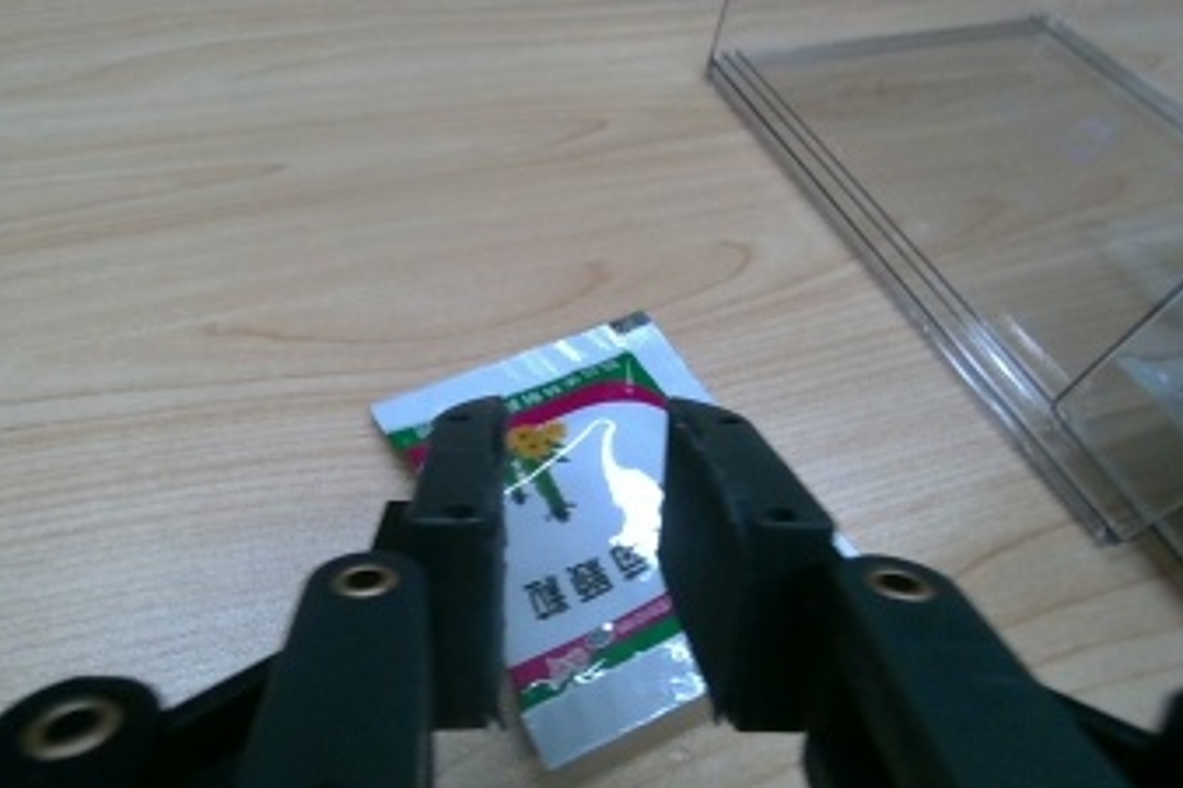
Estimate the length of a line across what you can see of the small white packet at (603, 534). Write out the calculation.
Real span ~ 7.8 cm
Opposite edges: (518, 359), (686, 702)
Span in pixels = sqrt((686 - 518)**2 + (702 - 359)**2) = 382 px
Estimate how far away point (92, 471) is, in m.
0.15
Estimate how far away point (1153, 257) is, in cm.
21.4
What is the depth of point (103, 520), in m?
0.15
